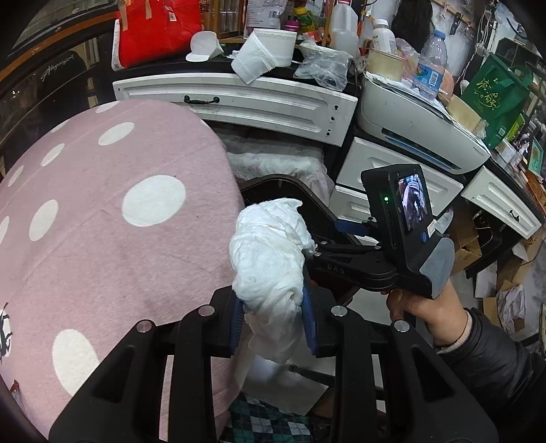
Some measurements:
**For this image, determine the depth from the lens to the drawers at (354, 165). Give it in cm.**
54.6 cm.

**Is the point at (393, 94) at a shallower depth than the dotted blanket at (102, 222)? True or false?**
False.

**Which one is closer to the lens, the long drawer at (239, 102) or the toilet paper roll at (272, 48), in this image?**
The toilet paper roll.

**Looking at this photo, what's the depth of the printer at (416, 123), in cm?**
36.0 cm.

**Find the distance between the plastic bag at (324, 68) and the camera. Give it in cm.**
33.4 cm.

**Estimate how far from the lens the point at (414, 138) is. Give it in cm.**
39.8 cm.

